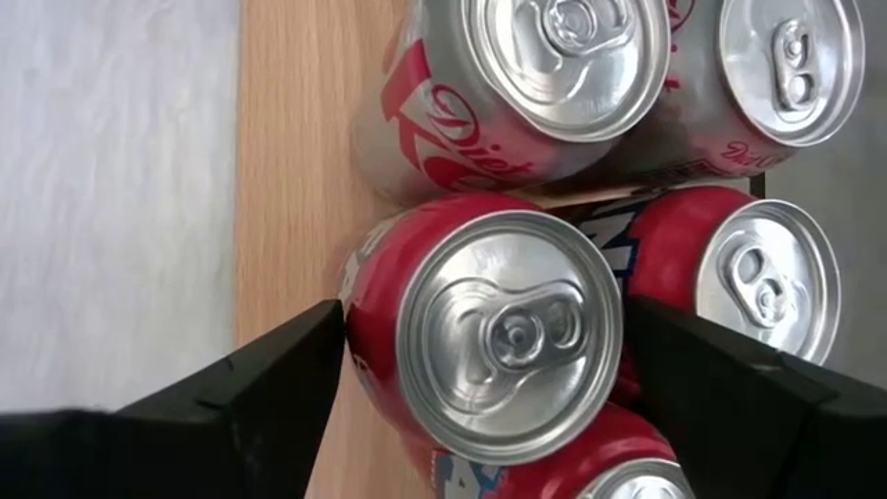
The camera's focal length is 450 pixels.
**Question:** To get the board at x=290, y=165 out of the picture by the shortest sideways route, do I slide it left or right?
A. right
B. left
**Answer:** B.

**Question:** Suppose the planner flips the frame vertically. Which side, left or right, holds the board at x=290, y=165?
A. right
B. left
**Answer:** B.

